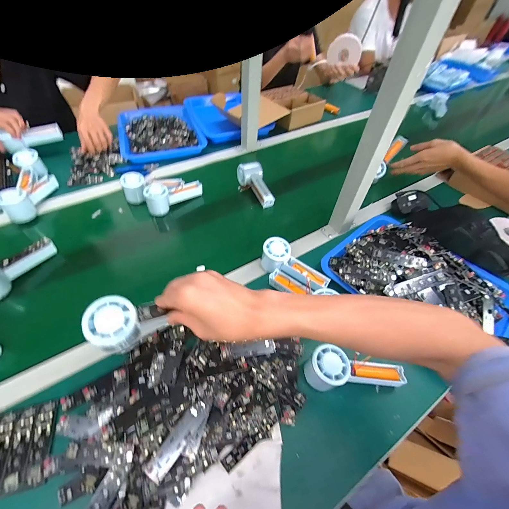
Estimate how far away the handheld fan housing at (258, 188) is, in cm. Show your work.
Edge pixels: (245, 163), (264, 209)
Actual size ≈ 13.9 cm
Size in the image = sqrt((264 - 245)^2 + (209 - 163)^2) = 50 px
Focal length ≈ 250 px
Depth = focal length * actual size / size in the image = 250 * 13.9 / 50 = 69.5 cm
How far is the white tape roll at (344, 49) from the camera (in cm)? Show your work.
Edge pixels: (327, 50), (362, 50)
Actual size ≈ 14.6 cm
Size in the image = 362 - 327 = 35 px
Depth = focal length * actual size / size in the image = 250 * 14.6 / 35 = 104.3 cm
